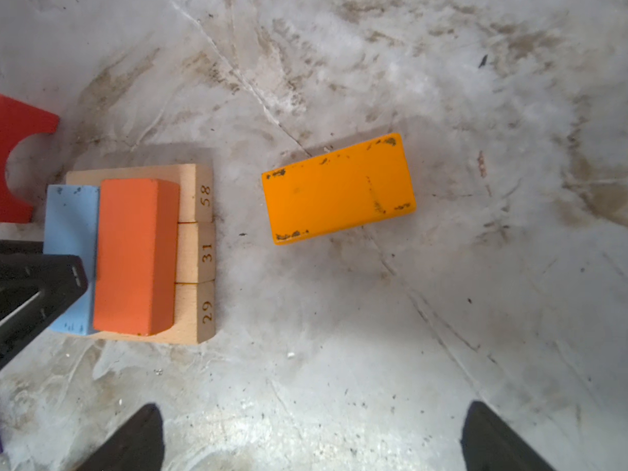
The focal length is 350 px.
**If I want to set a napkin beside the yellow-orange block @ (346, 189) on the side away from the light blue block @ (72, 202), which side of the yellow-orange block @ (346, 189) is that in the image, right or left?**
right

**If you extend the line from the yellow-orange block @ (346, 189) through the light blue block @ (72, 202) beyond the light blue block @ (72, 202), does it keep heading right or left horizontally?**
left

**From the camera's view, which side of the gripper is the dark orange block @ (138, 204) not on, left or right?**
right

